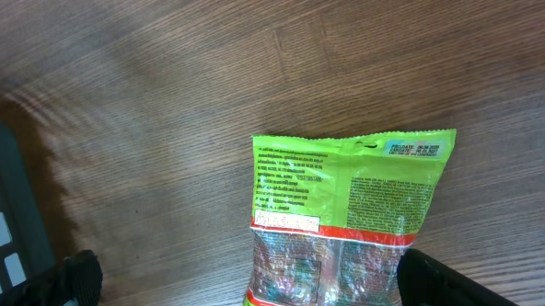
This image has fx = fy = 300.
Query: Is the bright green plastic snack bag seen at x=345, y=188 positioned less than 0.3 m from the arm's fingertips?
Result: Yes
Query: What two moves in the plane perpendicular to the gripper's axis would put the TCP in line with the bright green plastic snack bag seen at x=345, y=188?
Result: 0.070 m right and 0.043 m down
